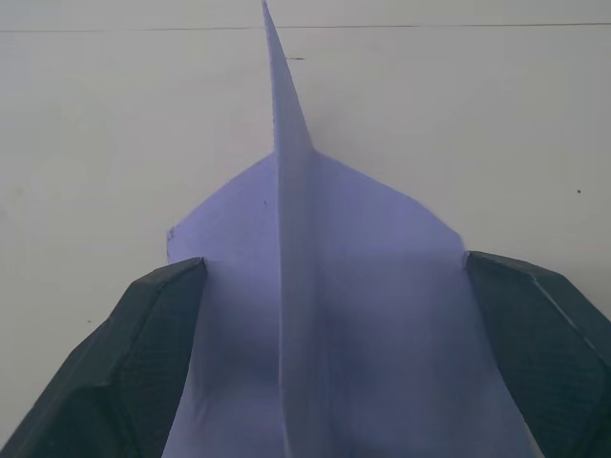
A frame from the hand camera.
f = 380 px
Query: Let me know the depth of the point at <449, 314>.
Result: 0.095 m
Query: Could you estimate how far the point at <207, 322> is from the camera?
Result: 0.098 m
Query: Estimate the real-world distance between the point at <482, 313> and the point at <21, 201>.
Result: 0.156 m
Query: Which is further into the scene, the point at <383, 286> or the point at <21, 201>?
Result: the point at <21, 201>
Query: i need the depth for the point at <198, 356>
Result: 0.094 m
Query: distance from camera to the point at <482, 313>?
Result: 0.090 m
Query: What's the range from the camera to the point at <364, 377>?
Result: 0.091 m
